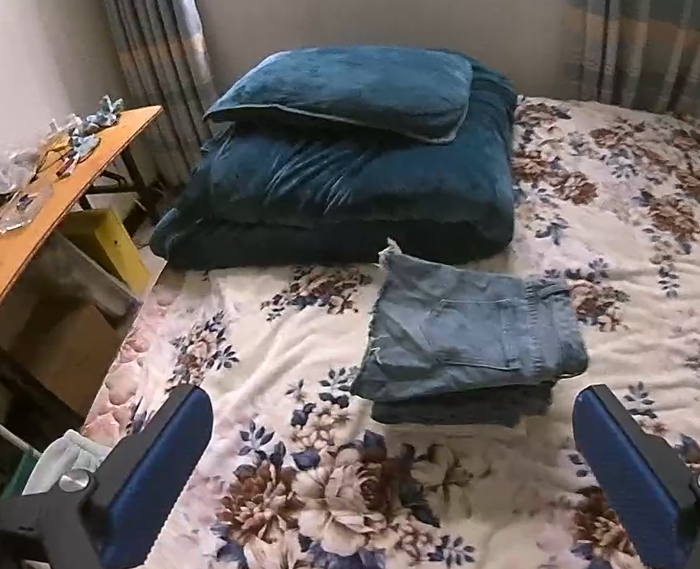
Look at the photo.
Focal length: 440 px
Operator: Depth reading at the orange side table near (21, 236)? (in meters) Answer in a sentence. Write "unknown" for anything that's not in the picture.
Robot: Relative to the camera, the orange side table near (21, 236) sits at a depth of 1.013 m.
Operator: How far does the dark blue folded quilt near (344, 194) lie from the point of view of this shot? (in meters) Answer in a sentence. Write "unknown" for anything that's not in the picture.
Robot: From the viewpoint of this photo, the dark blue folded quilt near (344, 194) is 0.971 m away.
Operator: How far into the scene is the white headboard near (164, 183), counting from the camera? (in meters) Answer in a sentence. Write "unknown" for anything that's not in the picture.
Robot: unknown
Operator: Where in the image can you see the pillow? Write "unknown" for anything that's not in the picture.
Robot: (344, 93)
